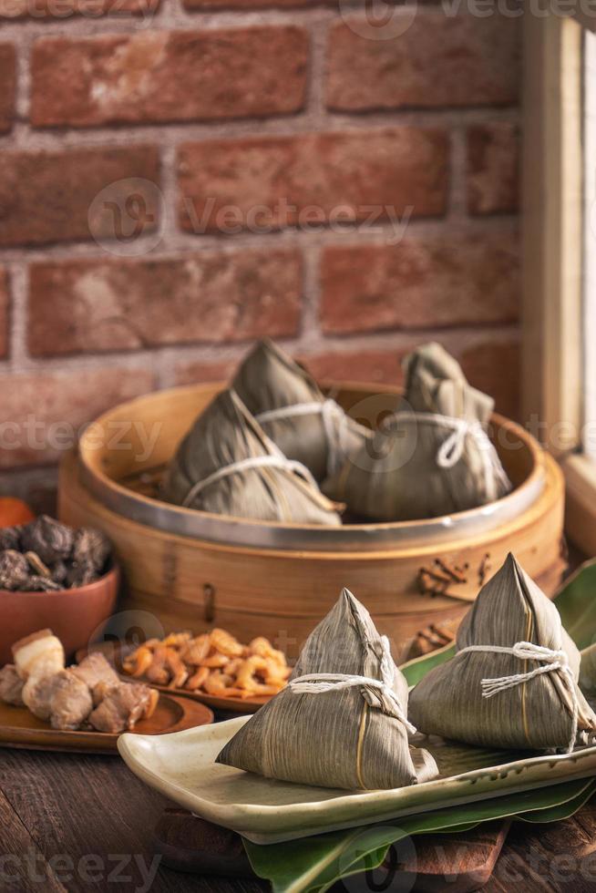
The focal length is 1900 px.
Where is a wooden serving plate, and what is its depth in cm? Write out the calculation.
Pixel: (179, 692)
Edges: (80, 649), (255, 713)
Apparent size = √((255 − 80)² + (713 − 649)²) = 186 px
Actual size ≈ 9.1 cm
Distance = focal length × actual size ÷ apparent size = 1900 × 9.1 ÷ 186 = 93.0 cm
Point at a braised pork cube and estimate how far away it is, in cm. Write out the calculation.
Pixel: (123, 707)
Edges: (91, 724), (155, 691)
Apparent size = √((155 − 91)² + (724 − 691)²) = 72 px
Actual size ≈ 3.4 cm
Distance = focal length × actual size ÷ apparent size = 1900 × 3.4 ÷ 72 = 89.7 cm
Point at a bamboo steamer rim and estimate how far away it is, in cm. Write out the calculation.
Pixel: (301, 531)
Edges: (82, 480), (530, 506)
Apparent size = √((530 − 82)² + (506 − 480)²) = 449 px
Actual size ≈ 22.9 cm
Distance = focal length × actual size ÷ apparent size = 1900 × 22.9 ÷ 449 = 96.9 cm
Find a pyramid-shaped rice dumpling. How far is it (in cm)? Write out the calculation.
Pixel: (335, 713)
Edges: (290, 779), (386, 641)
Apparent size = √((386 − 290)² + (779 − 641)²) = 168 px
Actual size ≈ 7.2 cm
Distance = focal length × actual size ÷ apparent size = 1900 × 7.2 ÷ 168 = 81.4 cm
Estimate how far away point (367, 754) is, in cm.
79.1
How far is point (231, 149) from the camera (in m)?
1.145
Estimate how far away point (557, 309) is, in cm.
115.9
